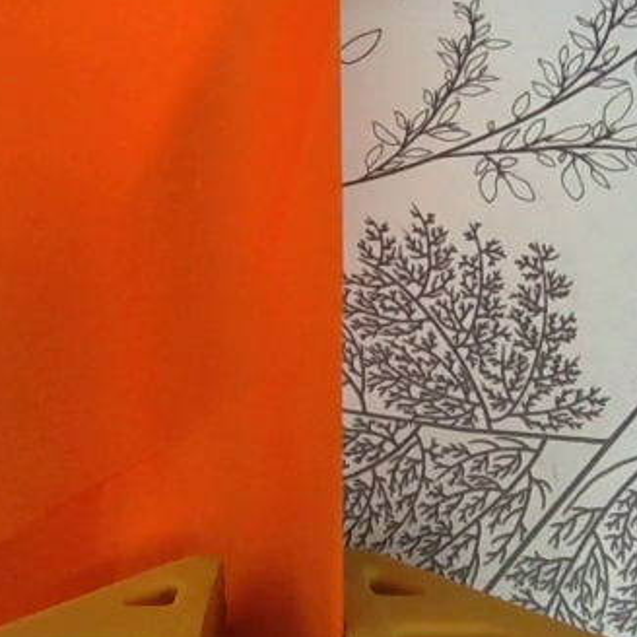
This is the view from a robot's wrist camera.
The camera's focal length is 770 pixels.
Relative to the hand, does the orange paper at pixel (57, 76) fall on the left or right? left
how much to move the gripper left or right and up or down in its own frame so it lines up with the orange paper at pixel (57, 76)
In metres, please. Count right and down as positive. -0.033, -0.053
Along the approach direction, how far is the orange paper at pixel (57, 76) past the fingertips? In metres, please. 0.051
